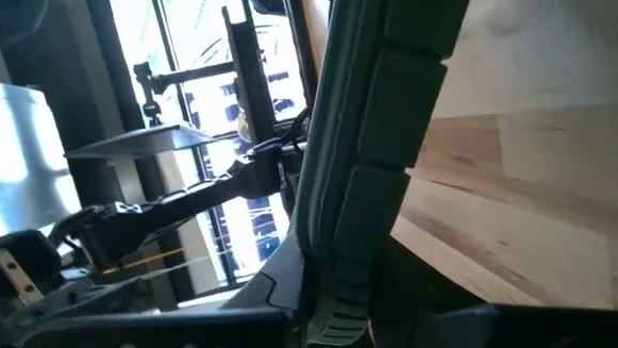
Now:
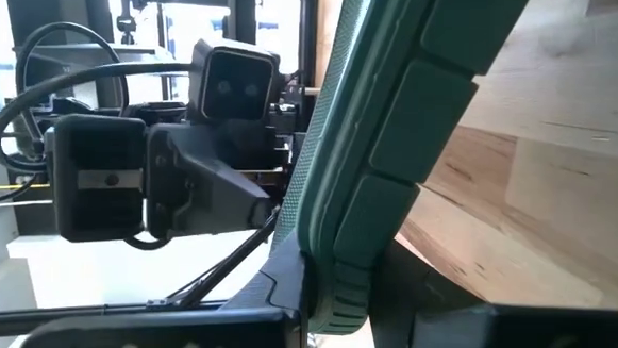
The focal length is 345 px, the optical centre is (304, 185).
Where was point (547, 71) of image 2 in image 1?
[501, 49]
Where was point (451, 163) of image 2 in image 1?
[451, 154]
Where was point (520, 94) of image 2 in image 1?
[486, 75]
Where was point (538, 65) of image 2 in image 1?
[492, 46]
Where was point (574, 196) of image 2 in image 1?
[558, 152]
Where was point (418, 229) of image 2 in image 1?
[441, 223]
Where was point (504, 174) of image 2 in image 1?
[496, 150]
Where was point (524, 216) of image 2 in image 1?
[525, 184]
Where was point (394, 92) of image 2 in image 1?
moved
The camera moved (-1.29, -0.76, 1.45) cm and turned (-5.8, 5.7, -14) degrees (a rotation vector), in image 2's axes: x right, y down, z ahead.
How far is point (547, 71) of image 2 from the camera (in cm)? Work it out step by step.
In image 1: (501, 49)
Lens distortion: small
Without the rotation = (501, 49) rotated by (5.8, -5.7, 14) degrees = (495, 64)
Parallax in x = 495 - 547 = -52 px
Pixels from centre = 495 - 304 = 191 px
Depth = (focal length * move right - pixels from centre * move ahead) / parallax = (345 * (-1.29) - 191 * 1.45) / (-52) = (-445.05 - 276.95) / (-52) = -722 / (-52) = 13.9 cm
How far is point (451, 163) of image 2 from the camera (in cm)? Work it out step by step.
In image 1: (451, 154)
Lens distortion: small
Without the rotation = (451, 154) rotated by (5.8, -5.7, 14) degrees = (421, 152)
Parallax in x = 421 - 451 = -30 px
Pixels from centre = 421 - 304 = 117 px
Depth = (focal length * move right - pixels from centre * move ahead) / parallax = (345 * (-1.29) - 117 * 1.45) / (-30) = (-445.05 - 169.65) / (-30) = -614.7 / (-30) = 20.5 cm
